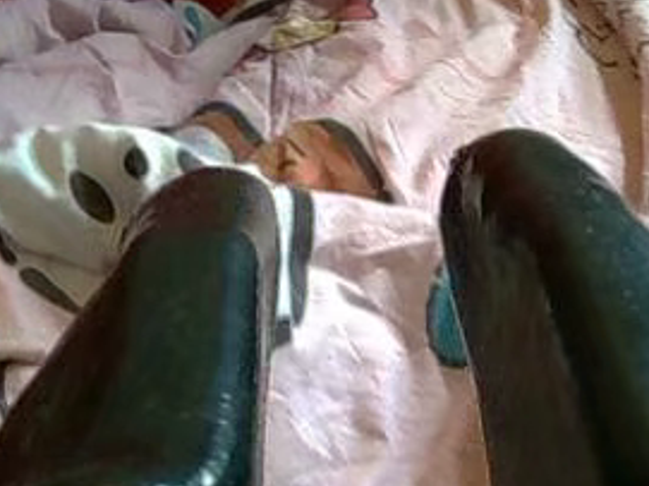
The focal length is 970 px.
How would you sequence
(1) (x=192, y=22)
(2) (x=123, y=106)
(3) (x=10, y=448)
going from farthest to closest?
(1) (x=192, y=22) → (2) (x=123, y=106) → (3) (x=10, y=448)

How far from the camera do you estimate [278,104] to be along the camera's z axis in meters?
0.61

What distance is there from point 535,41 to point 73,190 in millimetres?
378

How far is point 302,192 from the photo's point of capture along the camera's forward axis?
0.43 metres

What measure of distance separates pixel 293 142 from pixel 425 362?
193 mm

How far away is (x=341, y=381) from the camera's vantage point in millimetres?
391

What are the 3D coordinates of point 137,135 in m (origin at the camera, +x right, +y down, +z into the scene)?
(-0.079, -0.044, 0.406)

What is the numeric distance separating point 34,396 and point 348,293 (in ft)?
1.12

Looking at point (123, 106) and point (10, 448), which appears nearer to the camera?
point (10, 448)

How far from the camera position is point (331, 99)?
1.973ft

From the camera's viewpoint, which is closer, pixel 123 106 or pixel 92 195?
pixel 92 195

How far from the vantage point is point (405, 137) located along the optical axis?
0.57 m

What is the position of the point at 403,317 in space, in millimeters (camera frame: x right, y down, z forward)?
(34, 34, 424)

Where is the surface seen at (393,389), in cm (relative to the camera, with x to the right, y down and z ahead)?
(2.9, 6.3, 40.6)

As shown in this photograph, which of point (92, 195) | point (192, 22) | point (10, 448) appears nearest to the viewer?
point (10, 448)

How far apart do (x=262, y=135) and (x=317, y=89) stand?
0.05 m

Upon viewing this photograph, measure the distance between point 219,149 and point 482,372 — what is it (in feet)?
1.60

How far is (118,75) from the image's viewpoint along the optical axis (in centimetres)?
60.1

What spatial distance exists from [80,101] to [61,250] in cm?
18.0

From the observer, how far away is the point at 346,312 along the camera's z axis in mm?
408

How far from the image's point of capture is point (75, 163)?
1.324 ft

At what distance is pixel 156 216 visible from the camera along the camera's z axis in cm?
8.9
